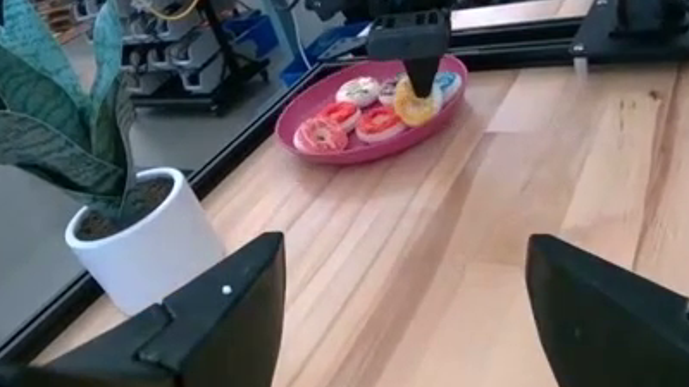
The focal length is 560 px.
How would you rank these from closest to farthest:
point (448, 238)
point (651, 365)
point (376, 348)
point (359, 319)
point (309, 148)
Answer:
point (651, 365) → point (376, 348) → point (359, 319) → point (448, 238) → point (309, 148)

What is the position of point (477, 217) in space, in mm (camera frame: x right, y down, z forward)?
(95, 17, 397)

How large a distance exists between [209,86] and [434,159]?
10.082ft

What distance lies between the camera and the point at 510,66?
0.565 metres

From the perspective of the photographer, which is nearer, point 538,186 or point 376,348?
point 376,348

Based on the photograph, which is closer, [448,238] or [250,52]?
[448,238]

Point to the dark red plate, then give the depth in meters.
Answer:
(352, 153), 0.490 meters

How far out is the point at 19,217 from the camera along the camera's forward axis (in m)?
2.990

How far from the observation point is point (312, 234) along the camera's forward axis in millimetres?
447

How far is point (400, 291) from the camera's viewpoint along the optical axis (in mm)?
364

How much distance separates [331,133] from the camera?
0.527 m

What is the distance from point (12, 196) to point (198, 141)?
117.5cm

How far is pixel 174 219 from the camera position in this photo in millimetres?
414

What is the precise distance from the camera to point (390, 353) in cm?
32.6

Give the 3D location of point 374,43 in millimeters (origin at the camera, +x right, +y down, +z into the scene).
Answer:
(21, -103, 378)

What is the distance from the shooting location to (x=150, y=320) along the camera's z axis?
0.073 meters

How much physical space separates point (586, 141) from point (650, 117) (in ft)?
0.176

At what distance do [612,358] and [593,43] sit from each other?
1.617 feet
